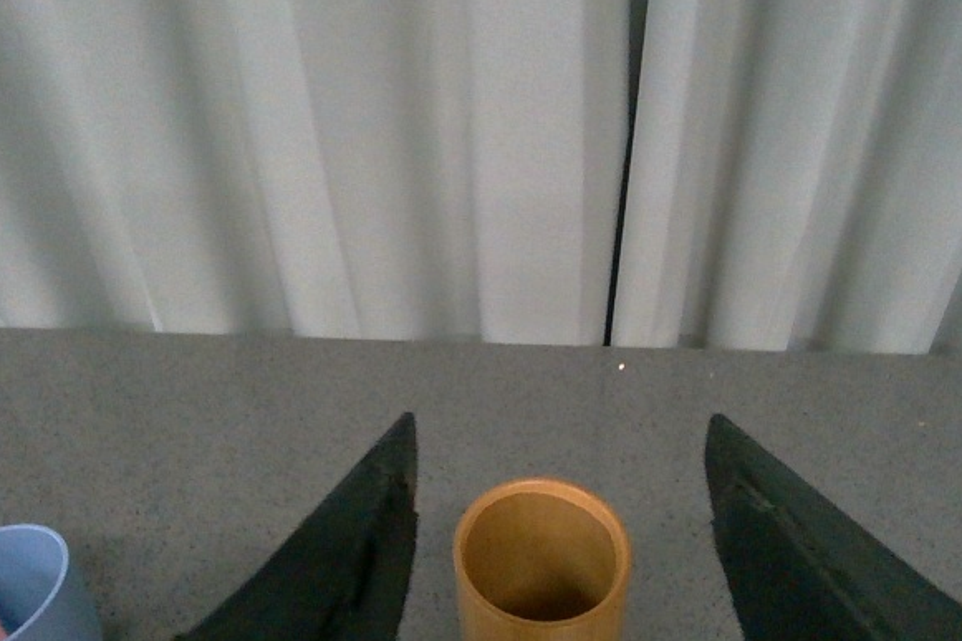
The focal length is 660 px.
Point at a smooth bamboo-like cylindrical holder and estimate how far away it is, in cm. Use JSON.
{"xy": [538, 547], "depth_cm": 34.2}
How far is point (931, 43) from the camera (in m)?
0.51
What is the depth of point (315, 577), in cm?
6.7
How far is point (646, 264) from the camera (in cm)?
59.2
